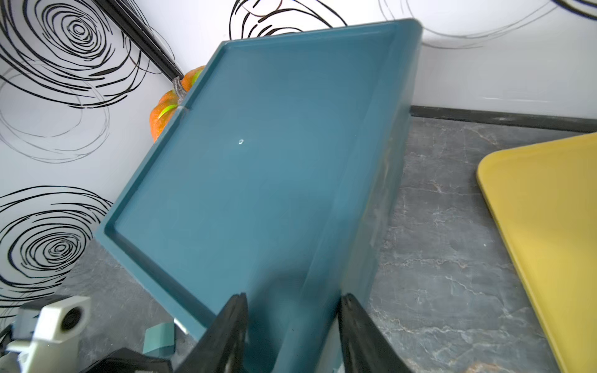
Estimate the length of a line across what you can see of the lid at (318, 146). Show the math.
Real size ≈ 21.1 cm
Opposite edges: (192, 336), (403, 19)
Size in pixels = √((403 − 192)² + (336 − 19)²) = 381 px
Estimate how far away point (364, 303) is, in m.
0.266
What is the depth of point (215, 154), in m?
0.154
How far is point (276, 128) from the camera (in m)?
0.140
